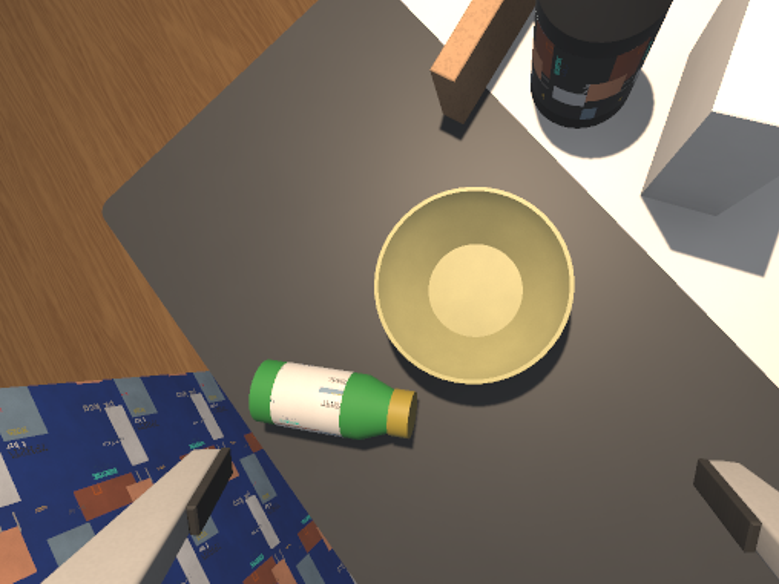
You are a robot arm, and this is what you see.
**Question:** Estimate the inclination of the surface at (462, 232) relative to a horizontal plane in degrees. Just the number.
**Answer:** 53

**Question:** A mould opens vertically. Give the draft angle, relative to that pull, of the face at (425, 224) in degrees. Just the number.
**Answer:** 32

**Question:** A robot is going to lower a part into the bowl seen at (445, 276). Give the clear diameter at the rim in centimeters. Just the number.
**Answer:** 11.4

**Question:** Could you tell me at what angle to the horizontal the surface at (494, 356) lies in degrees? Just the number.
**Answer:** 56

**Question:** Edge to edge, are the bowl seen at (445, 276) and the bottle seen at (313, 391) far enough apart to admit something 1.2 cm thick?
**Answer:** Yes.

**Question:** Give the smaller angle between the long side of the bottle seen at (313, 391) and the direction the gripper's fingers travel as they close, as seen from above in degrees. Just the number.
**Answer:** 7

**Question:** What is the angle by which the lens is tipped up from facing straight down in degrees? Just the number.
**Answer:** 14

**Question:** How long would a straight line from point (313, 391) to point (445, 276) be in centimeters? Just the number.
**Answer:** 11.6

